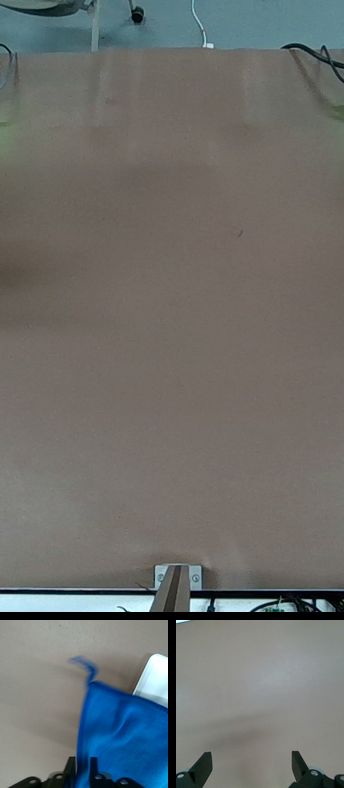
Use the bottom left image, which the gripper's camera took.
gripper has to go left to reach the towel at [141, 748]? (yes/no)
No
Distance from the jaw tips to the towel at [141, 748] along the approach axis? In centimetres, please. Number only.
4.9
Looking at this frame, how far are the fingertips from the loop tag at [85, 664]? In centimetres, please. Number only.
18.6
